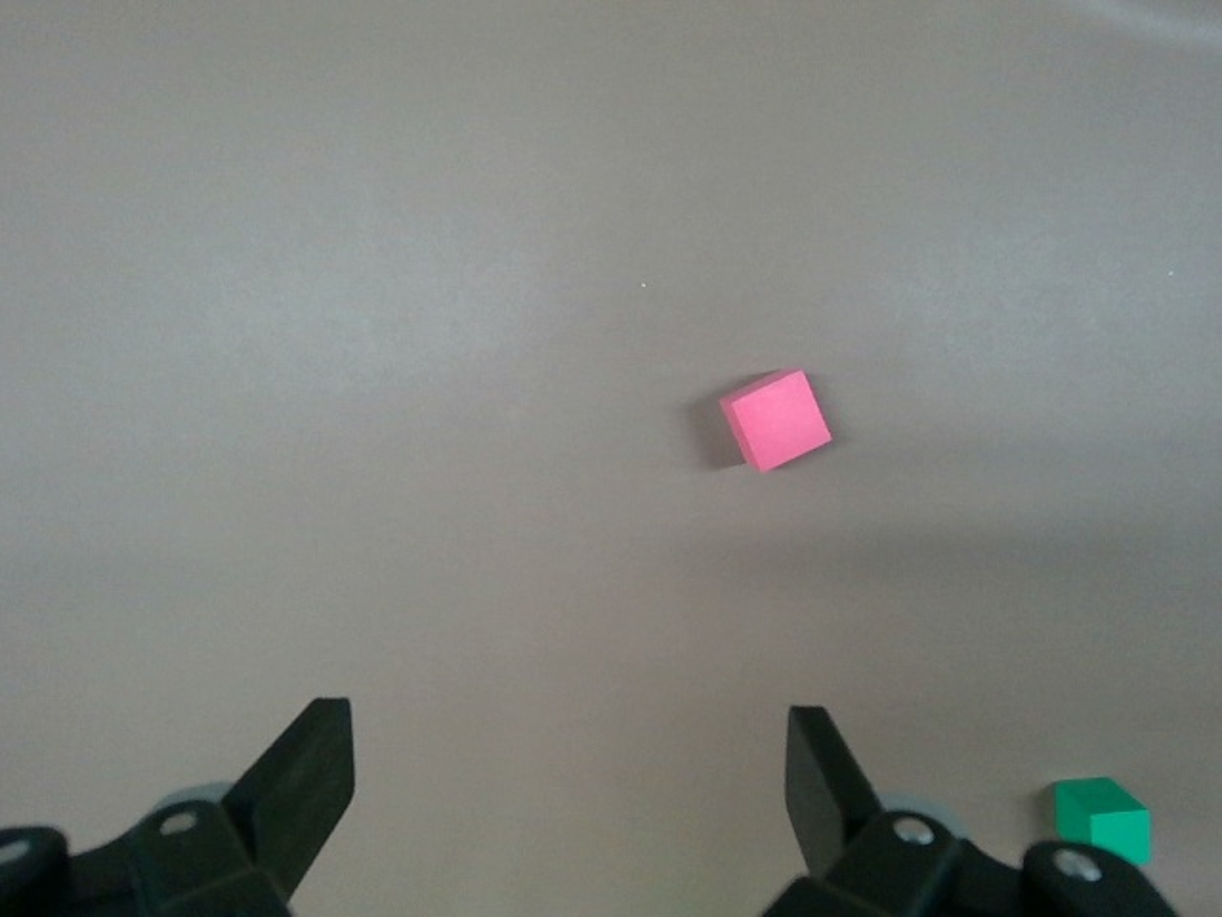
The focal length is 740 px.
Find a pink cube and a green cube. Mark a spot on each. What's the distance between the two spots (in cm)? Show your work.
Pink cube: at (774, 415), depth ≈ 55.7 cm
Green cube: at (1096, 812), depth ≈ 61.8 cm
Gap in the image plane ≈ 43.7 cm
Depth gap = 61.8 − 55.7 = 6.1 cm
Total distance = √(gap in the image plane² + depth gap²) = √(43.7² + 6.1²) = 44.1 cm
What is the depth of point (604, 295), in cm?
60.3
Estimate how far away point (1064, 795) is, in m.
0.651
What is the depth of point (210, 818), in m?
0.107
